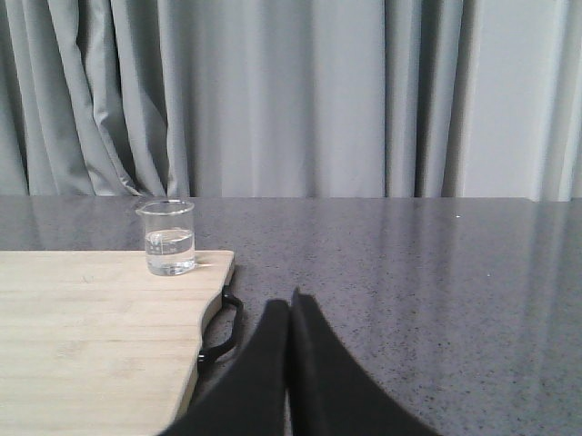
> how far forward must the claw go to be level with the cutting board at column 102, row 333
Options: 0.369 metres | 0.246 metres | 0.109 metres | 0.164 metres
0.164 metres
> Vertically, in the tool's frame, how far is it from the tool tip's line to the cutting board at column 102, row 333?
Options: 0.119 metres up | 0.119 metres down
0.119 metres down
> Does the end effector need a leftward or rightward shift to align with the cutting board at column 102, row 333?
Options: right | left
left
